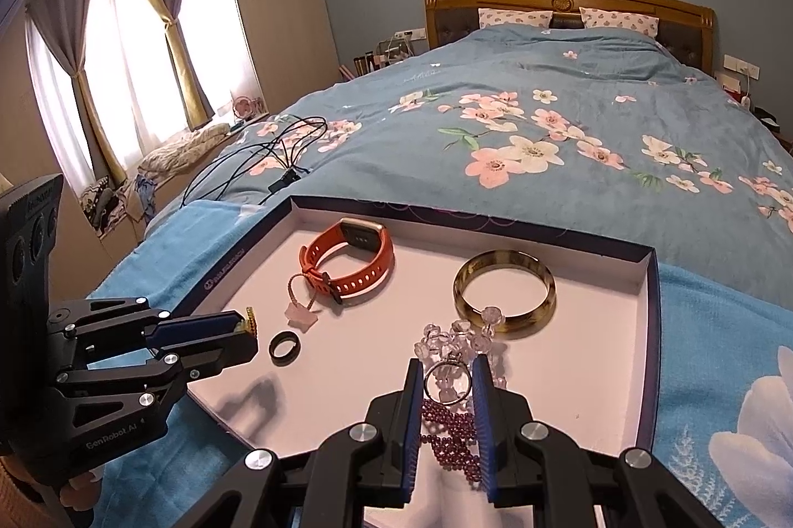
Find the distance between the orange watch located at 355,232 and the camera. In millimeters, please. No need to be exact. Write numbers in words.
two hundred forty-two millimetres
Can you estimate how wide the orange watch located at 355,232 actually is in millimeters? No need to be exact. Write numbers in words.
sixty-five millimetres
How far from the camera would you say the blue blanket located at 728,342 is in millimeters? No need to be exact. Write numbers in words.
one hundred fifty-one millimetres
How far is the tray located at 586,372 from where the picture was taken in millimeters? No need to be exact. Write numbers in words.
one hundred sixty-three millimetres
